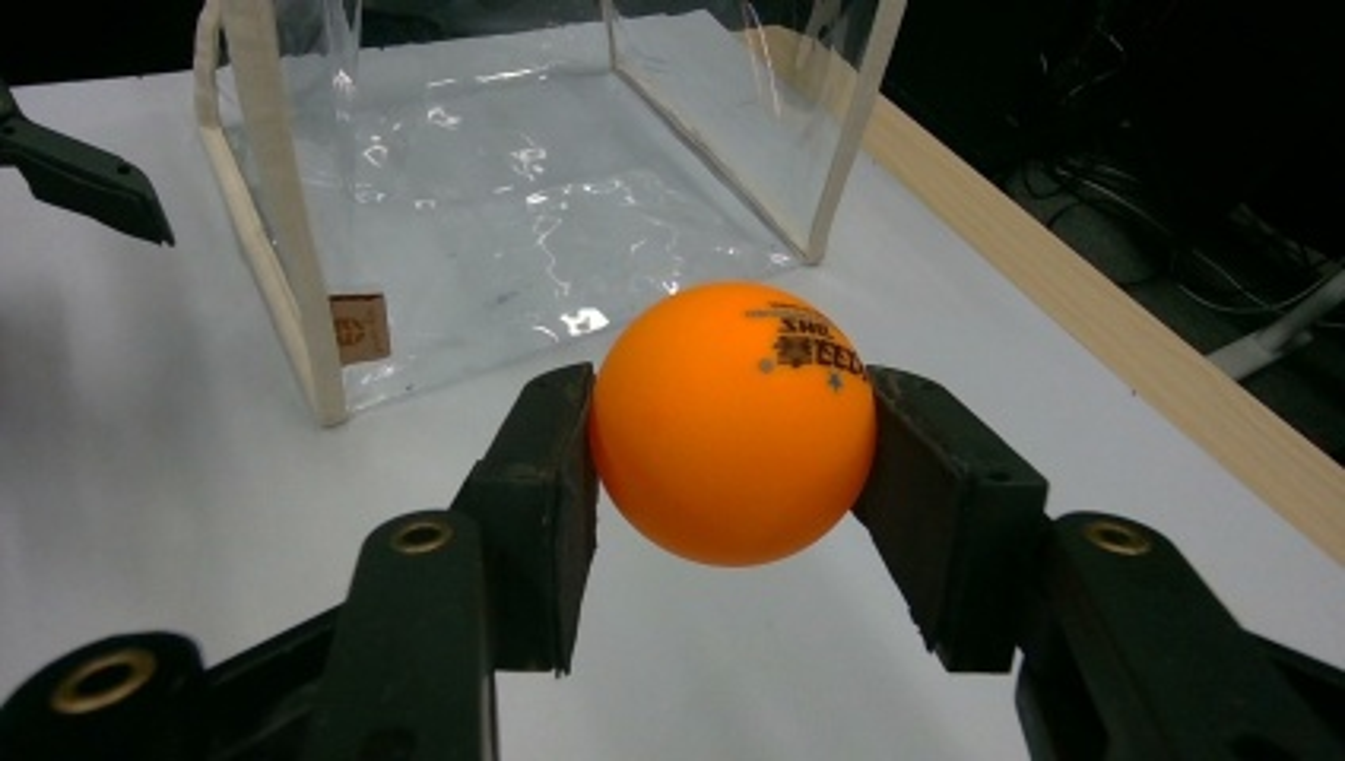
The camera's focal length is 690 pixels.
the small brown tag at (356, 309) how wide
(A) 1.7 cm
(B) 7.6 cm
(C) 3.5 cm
(A) 1.7 cm
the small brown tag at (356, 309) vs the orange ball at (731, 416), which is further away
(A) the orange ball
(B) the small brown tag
(B) the small brown tag
